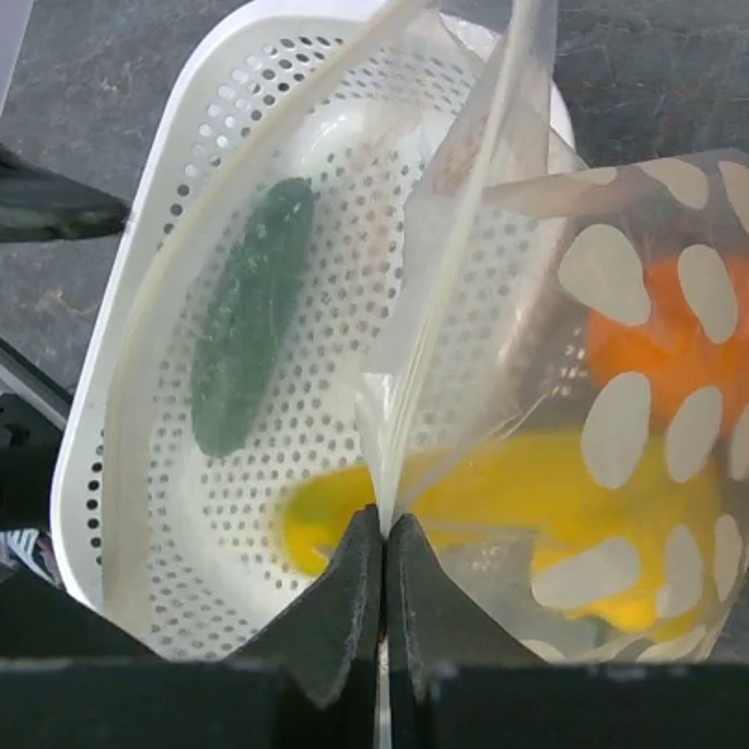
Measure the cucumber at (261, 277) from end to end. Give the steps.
Physical size ≈ 17.9 cm
Endpoints: (203, 450), (295, 178)
Size in the image = sqrt((295 - 203)^2 + (450 - 178)^2) = 287 px
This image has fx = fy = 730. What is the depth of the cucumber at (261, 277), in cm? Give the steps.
Depth = focal length * physical size / size in the image = 730 * 17.9 / 287 = 45.5 cm
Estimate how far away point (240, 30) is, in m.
0.363
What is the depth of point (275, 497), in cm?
45.2
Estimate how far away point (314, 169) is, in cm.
43.3
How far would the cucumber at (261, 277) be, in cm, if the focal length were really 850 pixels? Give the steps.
Depth = focal length * physical size / size in the image = 850 * 17.9 / 287 = 53.0 cm
